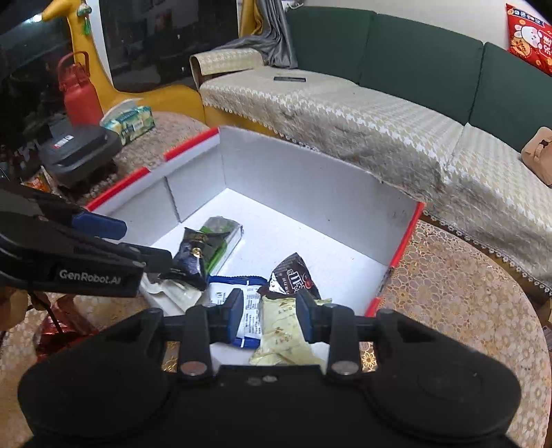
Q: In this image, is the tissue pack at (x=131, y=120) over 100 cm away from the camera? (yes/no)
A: No.
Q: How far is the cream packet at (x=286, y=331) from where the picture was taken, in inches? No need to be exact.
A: 8 in.
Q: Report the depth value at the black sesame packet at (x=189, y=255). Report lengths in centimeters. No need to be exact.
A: 25 cm.
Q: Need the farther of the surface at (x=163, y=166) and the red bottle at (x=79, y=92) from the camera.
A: The red bottle at (x=79, y=92).
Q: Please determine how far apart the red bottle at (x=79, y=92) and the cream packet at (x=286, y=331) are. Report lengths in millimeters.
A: 721 mm.
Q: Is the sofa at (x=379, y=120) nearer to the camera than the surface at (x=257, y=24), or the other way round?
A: The sofa at (x=379, y=120).
